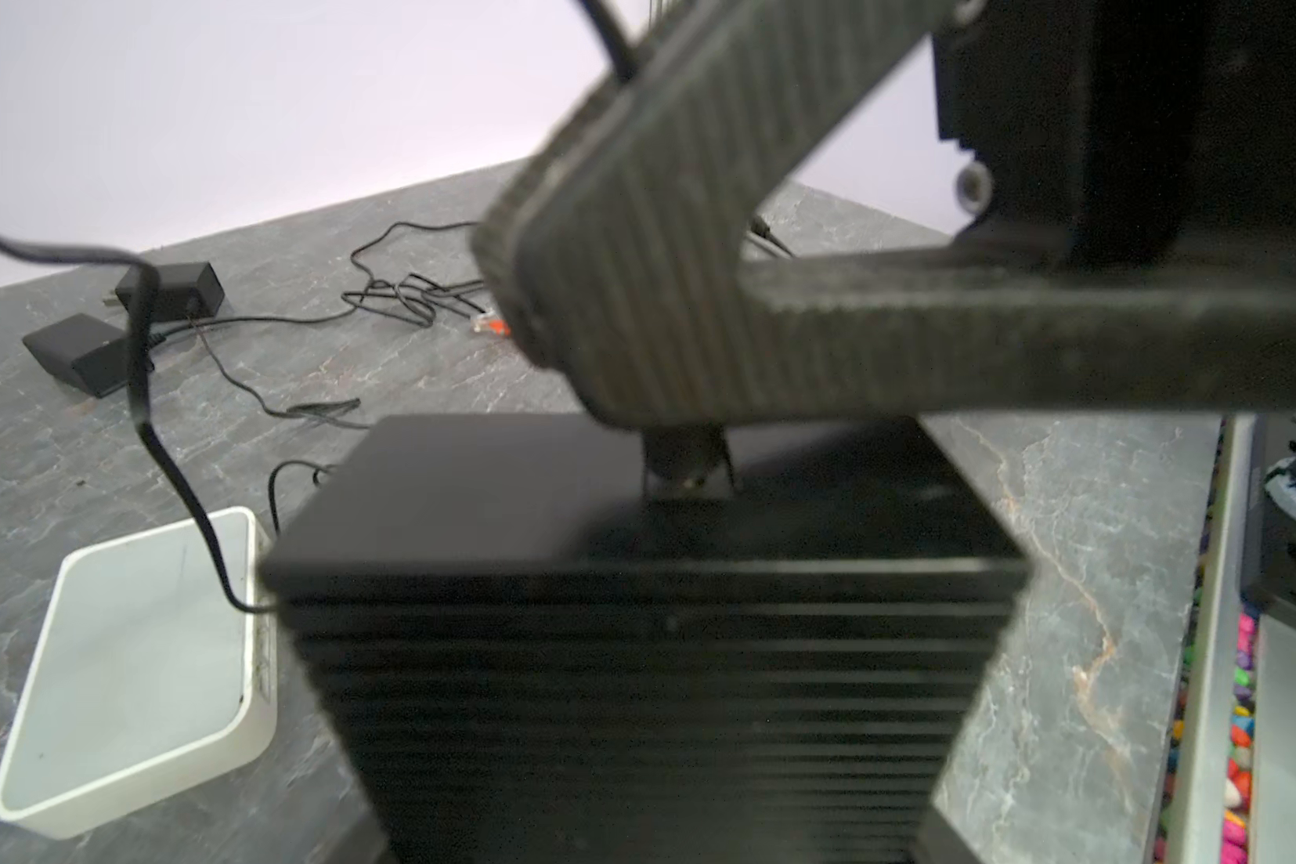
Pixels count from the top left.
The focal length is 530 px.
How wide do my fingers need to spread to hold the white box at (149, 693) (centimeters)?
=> 8.8
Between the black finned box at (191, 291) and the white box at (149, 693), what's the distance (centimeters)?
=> 29.6
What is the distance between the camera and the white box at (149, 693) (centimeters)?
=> 18.4
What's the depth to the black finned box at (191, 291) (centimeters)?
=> 36.7
